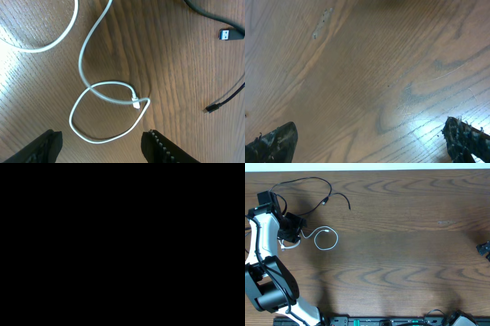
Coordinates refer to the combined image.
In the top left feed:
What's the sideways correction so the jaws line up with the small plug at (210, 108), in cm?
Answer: 19.7 centimeters right
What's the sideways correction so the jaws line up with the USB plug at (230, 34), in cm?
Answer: 18.0 centimeters right
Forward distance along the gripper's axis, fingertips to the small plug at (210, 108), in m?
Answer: 0.160 meters
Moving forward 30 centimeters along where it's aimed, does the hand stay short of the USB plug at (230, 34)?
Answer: nope
